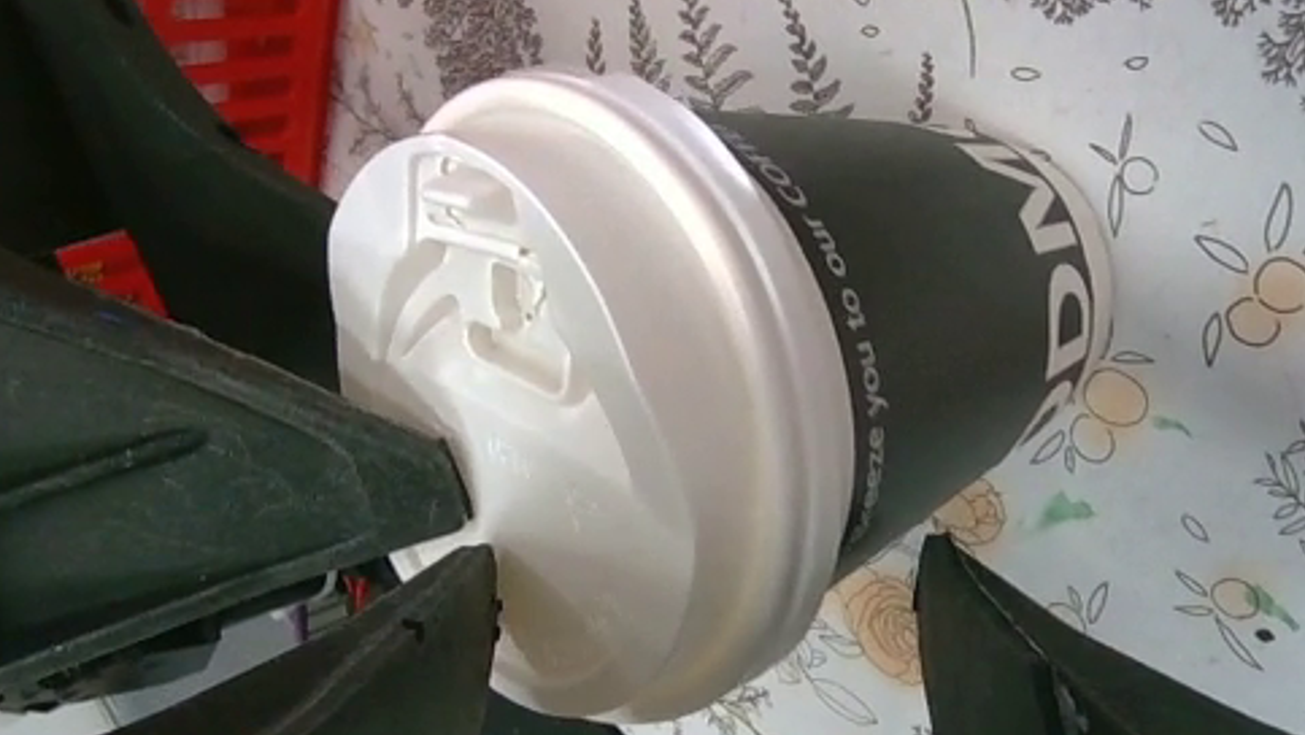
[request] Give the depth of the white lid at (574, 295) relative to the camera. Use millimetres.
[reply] 116 millimetres.
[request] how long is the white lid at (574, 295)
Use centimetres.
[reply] 8.2 centimetres.
